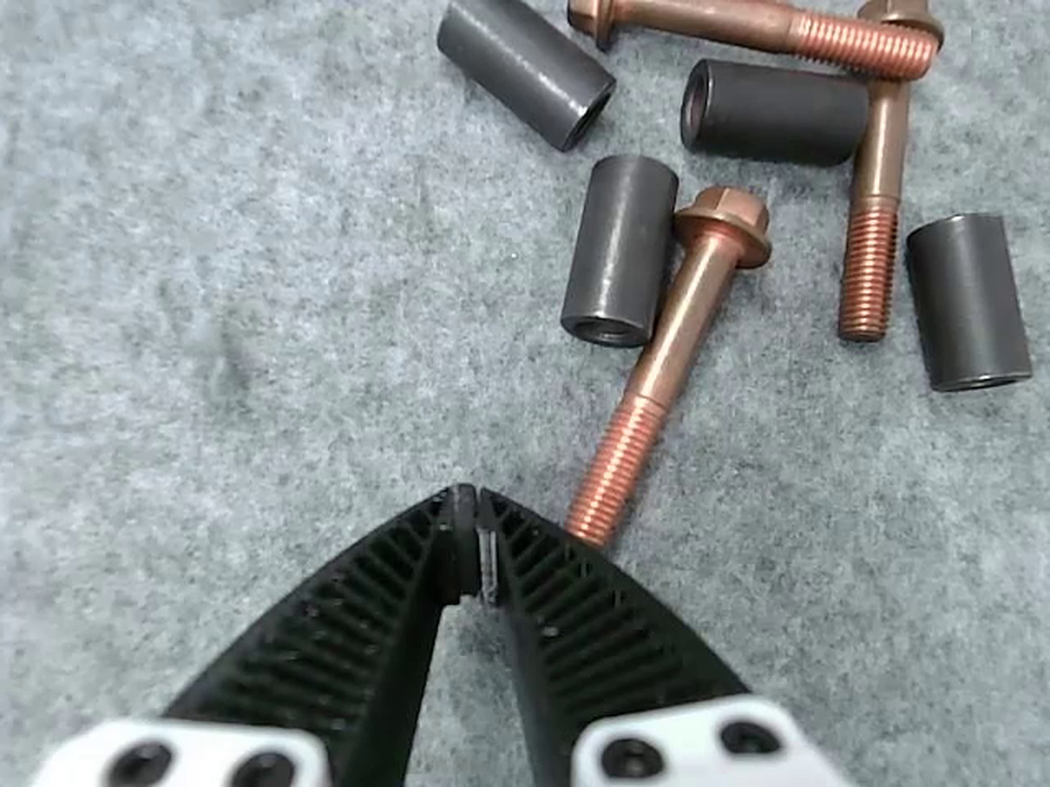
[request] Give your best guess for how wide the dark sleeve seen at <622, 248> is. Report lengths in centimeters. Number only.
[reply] 1.8
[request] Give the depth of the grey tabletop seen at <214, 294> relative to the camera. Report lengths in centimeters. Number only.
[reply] 14.9
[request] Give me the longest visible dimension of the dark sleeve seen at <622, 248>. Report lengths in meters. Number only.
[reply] 0.036
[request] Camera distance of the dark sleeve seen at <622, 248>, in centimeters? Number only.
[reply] 13.8
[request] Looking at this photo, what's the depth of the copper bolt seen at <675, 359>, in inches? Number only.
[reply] 5.7
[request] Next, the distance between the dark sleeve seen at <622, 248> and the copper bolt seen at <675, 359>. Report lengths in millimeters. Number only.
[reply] 24
